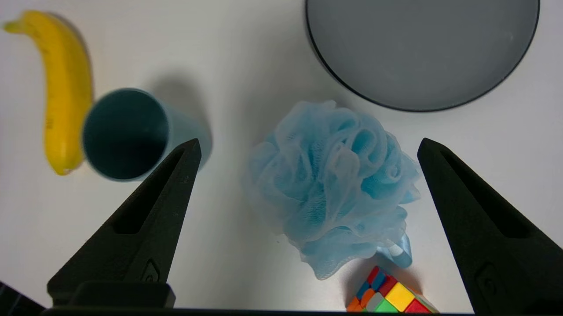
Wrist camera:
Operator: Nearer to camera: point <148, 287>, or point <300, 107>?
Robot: point <148, 287>
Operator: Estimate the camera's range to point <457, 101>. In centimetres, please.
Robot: 29.1 cm
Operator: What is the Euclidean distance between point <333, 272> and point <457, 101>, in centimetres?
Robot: 21.6 cm
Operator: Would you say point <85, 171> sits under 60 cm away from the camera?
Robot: yes
